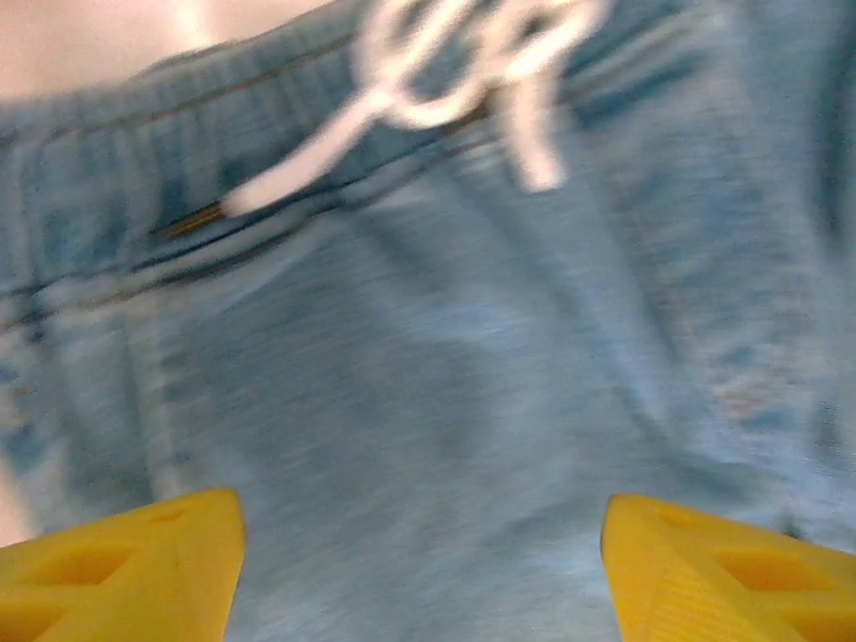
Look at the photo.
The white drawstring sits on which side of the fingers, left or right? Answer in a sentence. To center on the white drawstring, the arm must translate right.
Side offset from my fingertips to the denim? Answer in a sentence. The arm's lateral step to align the jaws with the denim is 1 mm right.
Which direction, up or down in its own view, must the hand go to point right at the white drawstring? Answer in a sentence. For pointing at the white drawstring, the required shift in the wrist image is up.
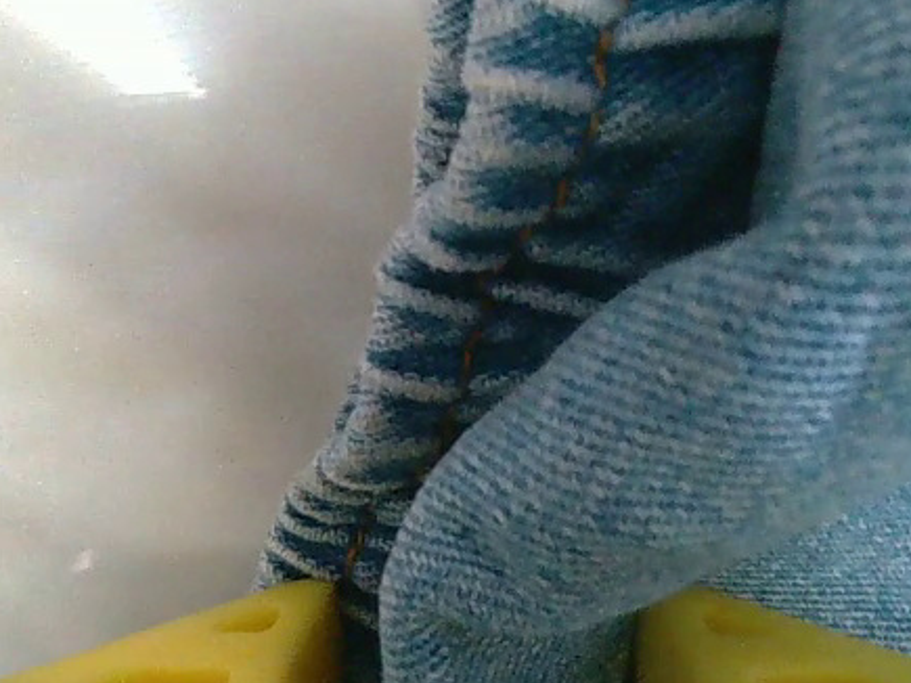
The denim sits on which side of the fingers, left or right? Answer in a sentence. To center on the denim, the arm must translate right.
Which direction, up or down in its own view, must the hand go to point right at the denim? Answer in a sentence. For pointing at the denim, the required shift in the wrist image is up.
